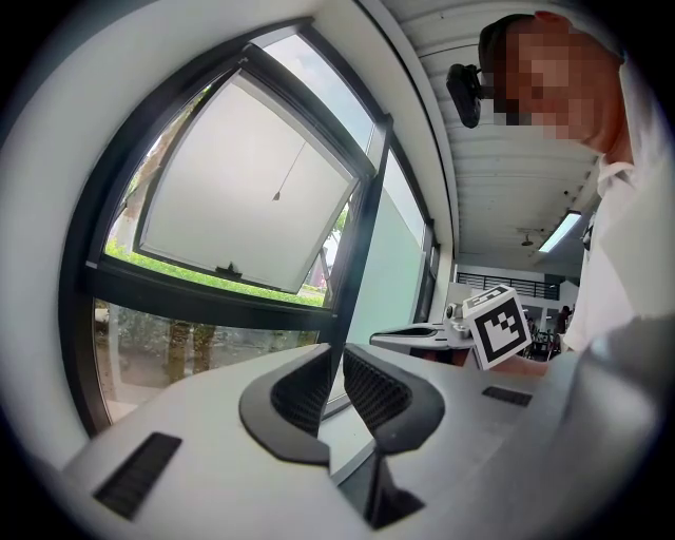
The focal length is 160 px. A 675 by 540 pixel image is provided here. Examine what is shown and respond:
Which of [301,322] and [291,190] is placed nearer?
[301,322]

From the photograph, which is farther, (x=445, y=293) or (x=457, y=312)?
(x=445, y=293)

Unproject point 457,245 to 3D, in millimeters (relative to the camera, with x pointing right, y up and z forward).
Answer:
(2669, 520, 2978)

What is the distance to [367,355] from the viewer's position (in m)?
0.08

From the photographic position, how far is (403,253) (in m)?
1.55

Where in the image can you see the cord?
(285,178)

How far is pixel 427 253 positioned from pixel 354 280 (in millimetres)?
1947

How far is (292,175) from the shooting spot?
2.183 feet

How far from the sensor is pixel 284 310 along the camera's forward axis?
20.24 inches

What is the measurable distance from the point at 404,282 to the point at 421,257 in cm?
73.0

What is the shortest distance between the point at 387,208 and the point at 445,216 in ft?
5.13

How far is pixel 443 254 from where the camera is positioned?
9.510 ft

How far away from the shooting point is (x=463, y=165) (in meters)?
1.34

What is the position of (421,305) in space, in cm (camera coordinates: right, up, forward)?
(125.3, -53.5, 213.0)

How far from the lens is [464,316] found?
15.5 centimetres

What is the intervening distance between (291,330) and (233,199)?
1.874 ft

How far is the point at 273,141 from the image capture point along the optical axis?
54.2cm

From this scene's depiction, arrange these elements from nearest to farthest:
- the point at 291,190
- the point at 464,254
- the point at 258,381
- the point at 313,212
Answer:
the point at 258,381 → the point at 291,190 → the point at 313,212 → the point at 464,254
